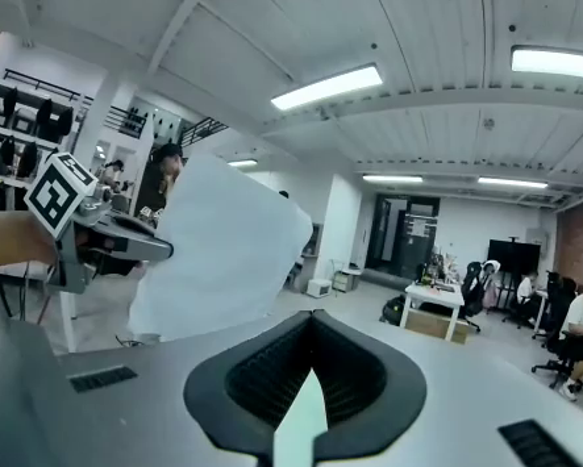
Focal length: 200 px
Does pixel (333, 98) appear closer to the camera than pixel (403, 228) in this picture?
yes

Which is nearer in depth, pixel (403, 158) or pixel (333, 271)?
pixel (403, 158)

the camera and pixel (277, 141) less than 2 meters apart?
no

